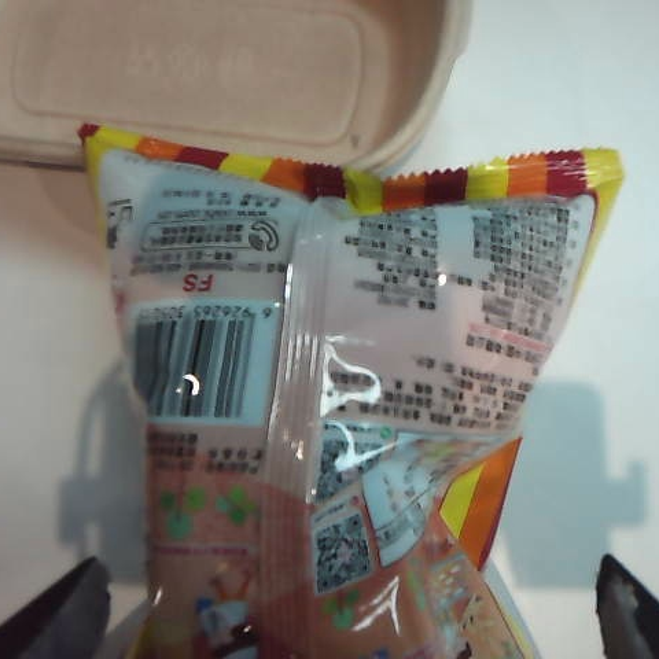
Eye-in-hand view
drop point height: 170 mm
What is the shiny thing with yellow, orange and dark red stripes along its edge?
It's a sealed plastic snack packet, seen from the back.
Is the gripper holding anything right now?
No, its jaws look open
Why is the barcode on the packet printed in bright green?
The barcode isn't bright green; its bars are dark on a pale background.
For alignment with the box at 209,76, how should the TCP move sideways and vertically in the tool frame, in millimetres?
66 mm left, 41 mm up
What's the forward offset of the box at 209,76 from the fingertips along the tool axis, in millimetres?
approximately 174 mm
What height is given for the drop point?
170 mm
